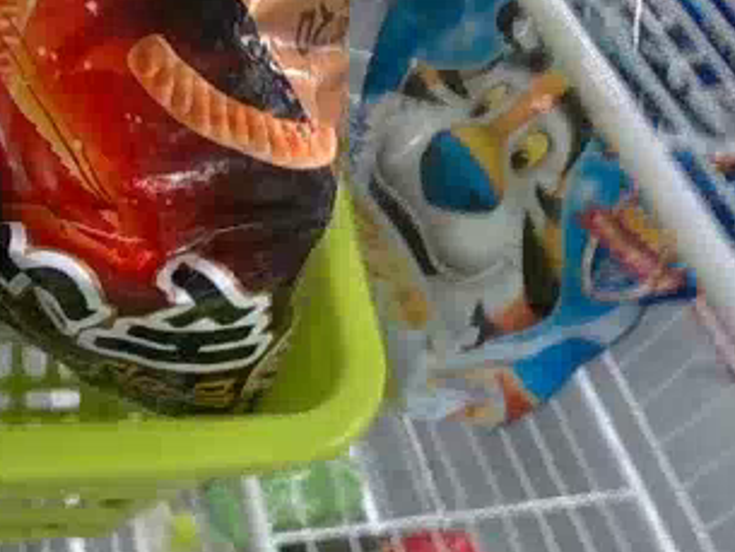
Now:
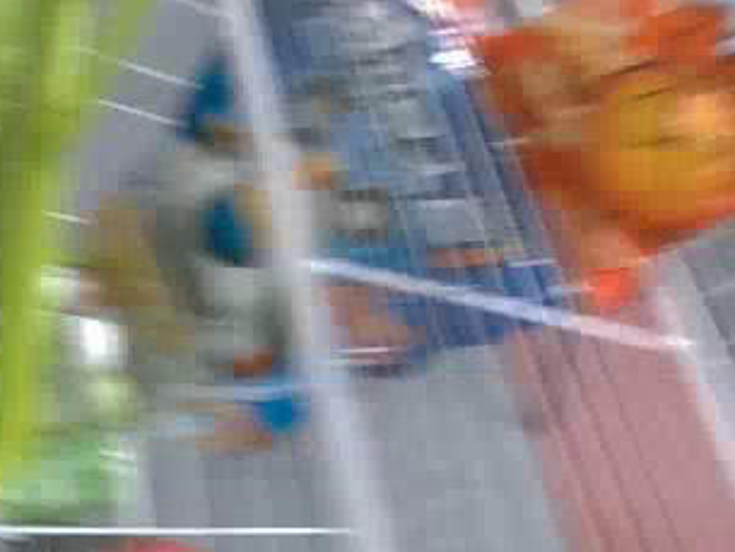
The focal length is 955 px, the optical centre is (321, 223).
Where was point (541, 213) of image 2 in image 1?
out of view
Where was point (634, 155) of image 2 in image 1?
out of view
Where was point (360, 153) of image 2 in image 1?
hidden
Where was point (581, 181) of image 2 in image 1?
out of view
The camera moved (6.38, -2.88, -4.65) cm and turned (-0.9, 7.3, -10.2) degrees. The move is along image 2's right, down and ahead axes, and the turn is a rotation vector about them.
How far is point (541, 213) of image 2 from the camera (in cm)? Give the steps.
In image 1: out of view, so can't triangulate
Depth by eye ≈ 47.4 cm
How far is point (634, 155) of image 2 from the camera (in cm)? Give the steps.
In image 1: out of view, so can't triangulate
Depth by eye ≈ 42.0 cm
